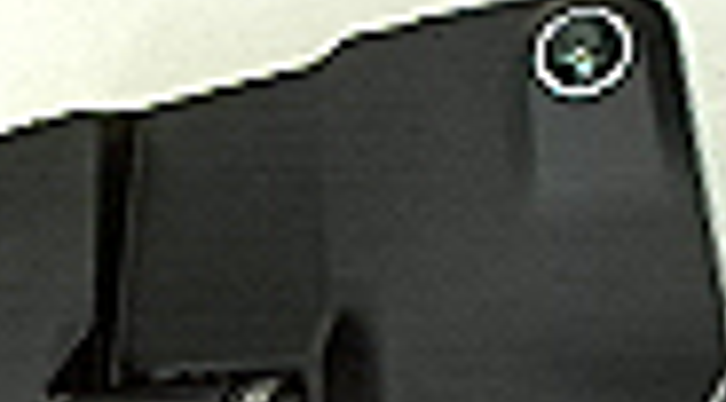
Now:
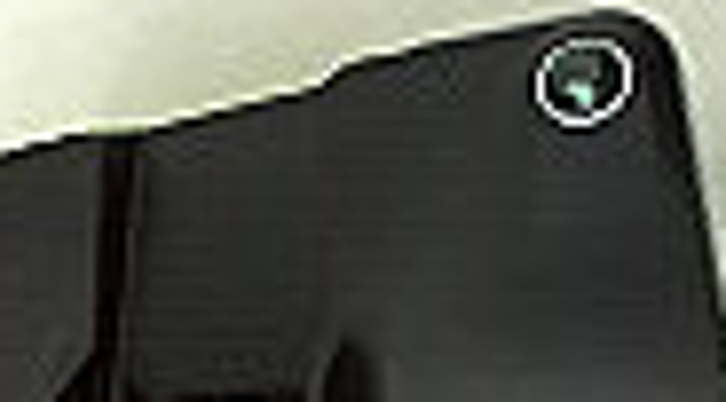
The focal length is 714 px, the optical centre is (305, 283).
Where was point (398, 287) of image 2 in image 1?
[397, 259]
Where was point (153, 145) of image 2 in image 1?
[155, 122]
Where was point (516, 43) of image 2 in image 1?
[515, 13]
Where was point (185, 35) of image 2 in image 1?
[186, 17]
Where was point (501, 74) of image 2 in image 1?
[499, 45]
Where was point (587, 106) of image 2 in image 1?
[587, 75]
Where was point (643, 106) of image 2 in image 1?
[642, 74]
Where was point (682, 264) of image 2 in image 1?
[681, 233]
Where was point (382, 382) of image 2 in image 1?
[381, 353]
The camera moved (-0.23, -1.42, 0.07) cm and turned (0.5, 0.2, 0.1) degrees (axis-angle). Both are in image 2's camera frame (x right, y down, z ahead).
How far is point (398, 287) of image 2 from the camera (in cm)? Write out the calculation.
Same point in image 1: (397, 259)
Lens distortion: small
With the camera's turn undone = (397, 259) rotated by (-0.5, -0.2, -0.1) degrees = (394, 265)
Disparity in y = 265 − 287 = -22 px
Pixels from centre = 265 − 283 = -18 px
Depth = (focal length × move down − pixels from centre × move ahead) / disparity = (714 × (-1.42) − (-18) × 0.07) / (-22) = (-1013.88 − (-1.26)) / (-22) = -1012.62 / (-22) = 46.0 cm
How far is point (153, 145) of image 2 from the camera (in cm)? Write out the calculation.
Same point in image 1: (155, 122)
Lens distortion: small
With the camera's turn undone = (155, 122) rotated by (-0.5, -0.2, -0.1) degrees = (152, 129)
Disparity in y = 129 − 145 = -16 px
Pixels from centre = 129 − 283 = -154 px
Depth = (focal length × move down − pixels from centre × move ahead) / disparity = (714 × (-1.42) − (-154) × 0.07) / (-16) = (-1013.88 − (-10.78)) / (-16) = -1003.1 / (-16) = 62.7 cm
